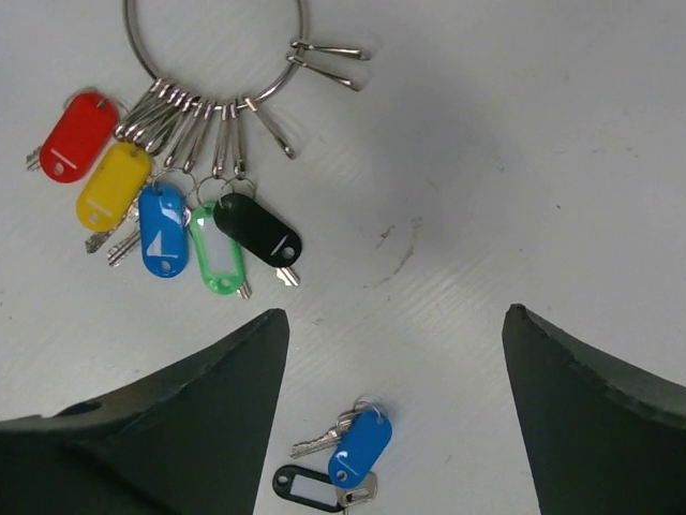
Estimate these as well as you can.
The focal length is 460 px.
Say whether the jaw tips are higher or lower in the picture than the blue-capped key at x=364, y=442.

The jaw tips are higher in the picture.

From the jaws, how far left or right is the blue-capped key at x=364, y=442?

Roughly 1.7 centimeters left for the blue-capped key at x=364, y=442.

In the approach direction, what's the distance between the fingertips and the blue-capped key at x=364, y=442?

Around 0.5 centimeters forward.

